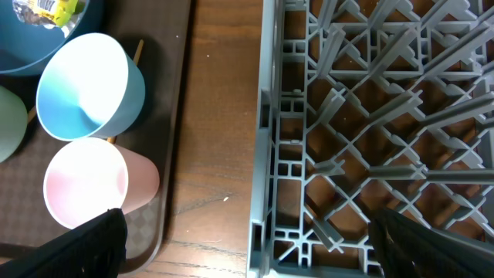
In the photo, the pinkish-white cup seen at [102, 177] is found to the left of the gripper.
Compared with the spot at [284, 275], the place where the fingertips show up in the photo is higher.
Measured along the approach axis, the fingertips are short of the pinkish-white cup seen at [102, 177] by 14.6 cm.
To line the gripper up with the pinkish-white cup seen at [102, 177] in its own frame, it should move 14.9 cm to the left and 7.5 cm down.
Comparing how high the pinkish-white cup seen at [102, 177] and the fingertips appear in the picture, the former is higher.
